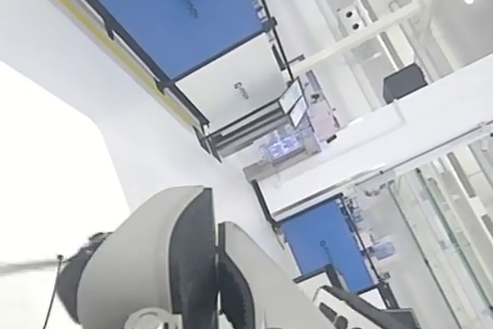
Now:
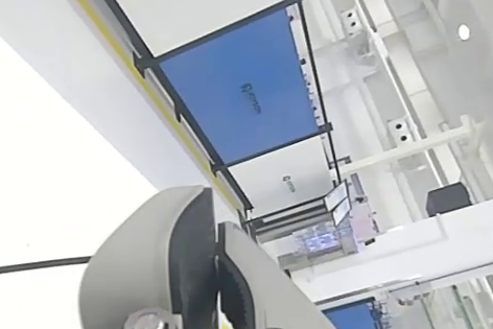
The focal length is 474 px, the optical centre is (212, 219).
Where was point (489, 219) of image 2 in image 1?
[445, 97]
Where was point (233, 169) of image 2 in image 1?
[181, 84]
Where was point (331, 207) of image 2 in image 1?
[287, 108]
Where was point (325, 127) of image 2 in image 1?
[269, 23]
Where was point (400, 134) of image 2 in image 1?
[351, 22]
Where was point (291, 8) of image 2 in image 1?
out of view
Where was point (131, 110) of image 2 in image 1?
[52, 28]
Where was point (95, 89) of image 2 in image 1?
[4, 8]
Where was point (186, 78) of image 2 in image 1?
out of view
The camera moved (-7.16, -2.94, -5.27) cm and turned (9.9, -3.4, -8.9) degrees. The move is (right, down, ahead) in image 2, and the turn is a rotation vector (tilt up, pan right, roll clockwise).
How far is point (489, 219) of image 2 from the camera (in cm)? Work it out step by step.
Same point in image 1: (445, 97)
Lens distortion: small
Corrected for the turn = (445, 97) rotated by (-9.9, 3.4, 8.9) degrees = (485, 218)
Disparity in x = 485 - 489 = -4 px, too small to triangulate
Estimated depth ≈ 319.2 cm
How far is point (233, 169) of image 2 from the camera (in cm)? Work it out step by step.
Same point in image 1: (181, 84)
Lens distortion: small
Corrected for the turn = (181, 84) rotated by (-9.9, 3.4, 8.9) degrees = (224, 168)
Disparity in x = 224 - 233 = -9 px, too small to triangulate
Estimated depth ≈ 321.8 cm
